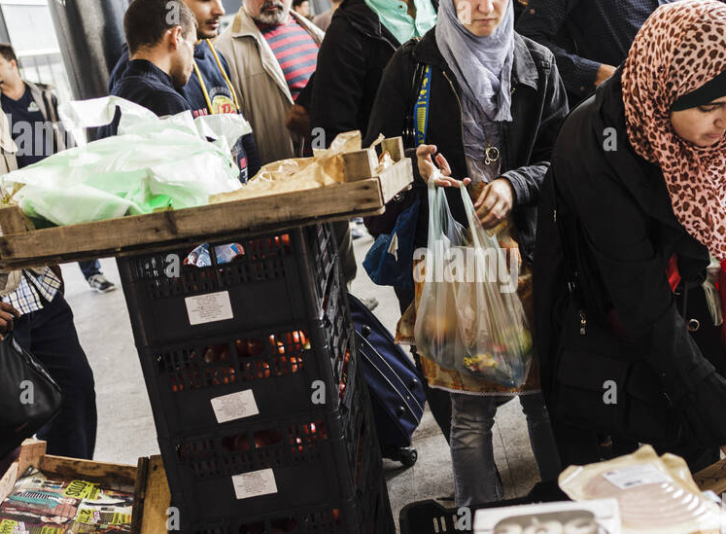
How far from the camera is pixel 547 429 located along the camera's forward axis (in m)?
2.67

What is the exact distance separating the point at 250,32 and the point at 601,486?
3.42 metres

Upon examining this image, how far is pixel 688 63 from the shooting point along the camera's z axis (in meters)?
1.84

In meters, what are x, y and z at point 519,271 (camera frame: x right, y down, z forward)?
(0.41, 0.01, 2.43)

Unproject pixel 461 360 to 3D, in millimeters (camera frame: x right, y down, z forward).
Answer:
(255, 243, 2392)

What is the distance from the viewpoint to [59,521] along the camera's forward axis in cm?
227

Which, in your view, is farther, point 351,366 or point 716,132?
point 351,366

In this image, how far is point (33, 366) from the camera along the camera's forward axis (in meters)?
2.75

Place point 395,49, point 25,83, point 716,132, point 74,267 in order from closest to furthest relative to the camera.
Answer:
point 716,132, point 395,49, point 25,83, point 74,267

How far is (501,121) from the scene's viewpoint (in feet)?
8.41

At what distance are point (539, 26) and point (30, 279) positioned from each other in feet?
6.39

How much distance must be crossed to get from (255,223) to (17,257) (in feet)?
1.48

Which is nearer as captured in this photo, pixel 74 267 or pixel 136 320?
pixel 136 320

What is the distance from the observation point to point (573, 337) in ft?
6.99

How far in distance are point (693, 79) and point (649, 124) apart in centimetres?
14

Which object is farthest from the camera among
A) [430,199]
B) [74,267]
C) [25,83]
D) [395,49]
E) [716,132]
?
[74,267]

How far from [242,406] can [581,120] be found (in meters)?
0.99

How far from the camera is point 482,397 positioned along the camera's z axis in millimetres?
2514

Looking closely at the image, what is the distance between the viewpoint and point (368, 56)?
3.11 metres

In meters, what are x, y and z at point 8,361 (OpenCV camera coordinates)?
(-0.96, 0.26, 2.65)

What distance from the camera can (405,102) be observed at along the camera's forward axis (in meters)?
2.63

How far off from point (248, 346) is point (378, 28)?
152 cm

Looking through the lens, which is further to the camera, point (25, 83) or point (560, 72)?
point (25, 83)
